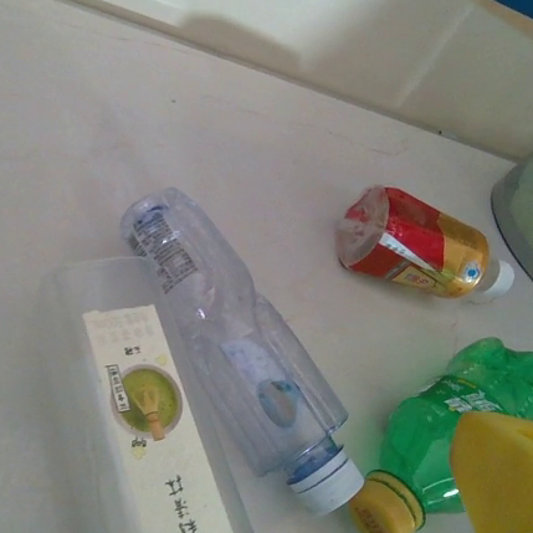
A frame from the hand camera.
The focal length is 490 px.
If someone wants the gripper to back off from the white cap near [337, 481], which way, right or left, should they move it in the camera's view? Answer in JSON.
=> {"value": "left"}
Exchanging the green bottle near [488, 377] with the white cap near [337, 481], does the white cap near [337, 481] travel toward the image's left or right side? Answer in JSON.
=> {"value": "right"}
